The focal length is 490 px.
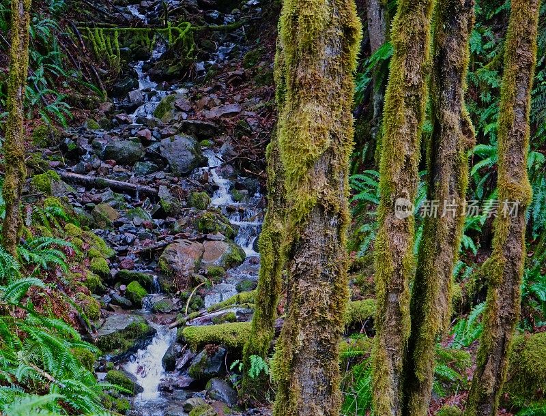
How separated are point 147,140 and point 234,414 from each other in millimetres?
8785

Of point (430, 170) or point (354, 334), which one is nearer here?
point (430, 170)

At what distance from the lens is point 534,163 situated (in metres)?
6.28

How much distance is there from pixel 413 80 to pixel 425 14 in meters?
0.44

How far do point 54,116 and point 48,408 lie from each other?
34.3ft

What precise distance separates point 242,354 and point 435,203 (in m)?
3.30

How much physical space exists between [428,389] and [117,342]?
453 cm

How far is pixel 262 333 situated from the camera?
5234 mm

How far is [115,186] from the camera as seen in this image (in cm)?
1073

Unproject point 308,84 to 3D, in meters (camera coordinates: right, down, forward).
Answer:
(0.18, -0.61, 2.38)

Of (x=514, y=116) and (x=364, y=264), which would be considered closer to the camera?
(x=514, y=116)

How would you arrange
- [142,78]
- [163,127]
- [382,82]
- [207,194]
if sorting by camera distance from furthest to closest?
1. [142,78]
2. [163,127]
3. [207,194]
4. [382,82]

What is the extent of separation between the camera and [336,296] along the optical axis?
245 centimetres

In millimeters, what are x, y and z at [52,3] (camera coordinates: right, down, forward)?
(-6872, -6384, 15109)

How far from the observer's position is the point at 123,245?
9156mm

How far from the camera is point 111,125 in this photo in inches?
520

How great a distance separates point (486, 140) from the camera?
24.8ft

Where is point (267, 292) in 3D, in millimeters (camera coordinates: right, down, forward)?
(-62, 900, 5184)

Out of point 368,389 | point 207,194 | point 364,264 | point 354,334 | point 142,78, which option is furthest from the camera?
point 142,78

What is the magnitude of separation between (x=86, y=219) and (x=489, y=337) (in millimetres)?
7453

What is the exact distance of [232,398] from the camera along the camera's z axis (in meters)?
5.59

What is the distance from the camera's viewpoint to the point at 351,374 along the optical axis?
4.73 meters
